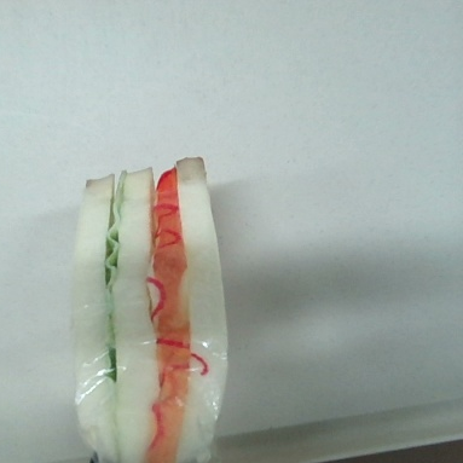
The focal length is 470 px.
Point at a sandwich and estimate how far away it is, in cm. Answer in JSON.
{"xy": [149, 351], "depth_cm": 13.0}
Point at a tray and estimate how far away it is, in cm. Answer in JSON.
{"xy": [364, 181], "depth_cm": 23.4}
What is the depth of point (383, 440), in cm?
26.2
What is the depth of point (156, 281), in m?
0.139
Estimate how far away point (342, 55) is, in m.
0.221
